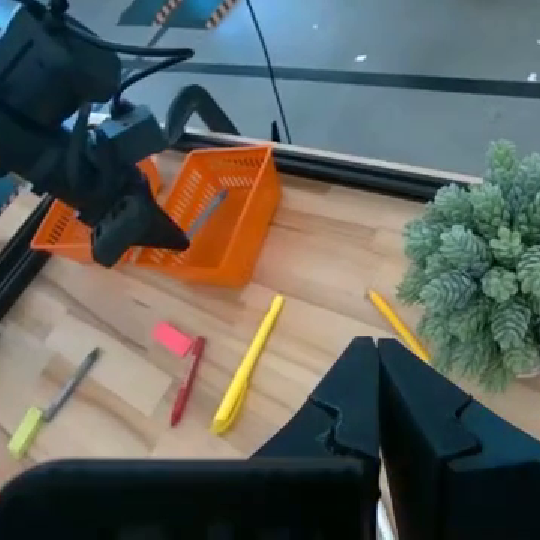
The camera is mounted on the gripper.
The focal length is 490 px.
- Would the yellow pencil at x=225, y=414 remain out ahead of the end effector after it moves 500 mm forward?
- no
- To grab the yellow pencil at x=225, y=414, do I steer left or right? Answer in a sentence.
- To reach the yellow pencil at x=225, y=414, the hand has to go left.
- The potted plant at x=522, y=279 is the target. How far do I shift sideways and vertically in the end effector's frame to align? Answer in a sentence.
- The in-plane displacement from the gripper axis to the potted plant at x=522, y=279 amounts to 3.4 in to the right and 1.4 in down.
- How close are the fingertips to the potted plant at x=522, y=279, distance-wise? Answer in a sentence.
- The distance separating the potted plant at x=522, y=279 from the fingertips is 6.7 in.
